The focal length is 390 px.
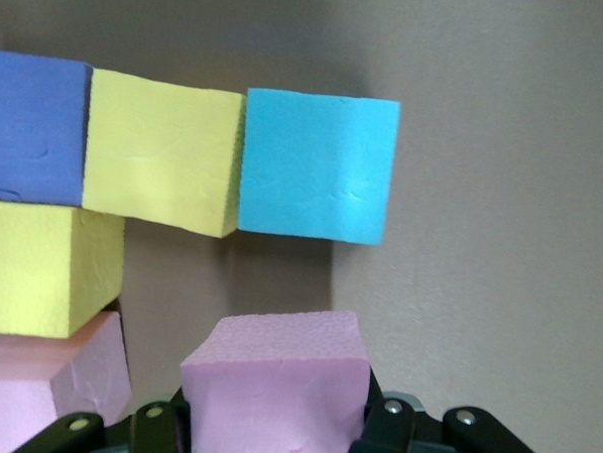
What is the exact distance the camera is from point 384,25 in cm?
20.0

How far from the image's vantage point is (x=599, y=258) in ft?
0.682

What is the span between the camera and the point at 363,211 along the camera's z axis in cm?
15.5

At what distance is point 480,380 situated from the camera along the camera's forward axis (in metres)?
0.224

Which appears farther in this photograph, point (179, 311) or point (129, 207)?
point (179, 311)

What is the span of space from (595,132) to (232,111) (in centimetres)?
18.6

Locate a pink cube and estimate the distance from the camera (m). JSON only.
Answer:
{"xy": [277, 394], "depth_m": 0.114}

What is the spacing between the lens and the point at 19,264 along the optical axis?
167mm

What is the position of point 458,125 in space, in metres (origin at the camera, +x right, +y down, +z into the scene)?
(0.083, -0.054, 0.204)

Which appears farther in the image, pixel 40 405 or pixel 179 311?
pixel 179 311

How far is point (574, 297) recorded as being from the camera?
0.212 metres

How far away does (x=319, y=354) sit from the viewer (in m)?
0.117

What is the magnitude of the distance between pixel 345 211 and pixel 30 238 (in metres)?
0.133

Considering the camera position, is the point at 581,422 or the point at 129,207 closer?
the point at 129,207

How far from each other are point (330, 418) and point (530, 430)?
7.16 inches

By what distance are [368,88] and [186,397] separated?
0.167 meters

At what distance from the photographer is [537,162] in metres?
0.203

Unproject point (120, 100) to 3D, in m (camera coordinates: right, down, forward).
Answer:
(-0.073, -0.051, 0.157)
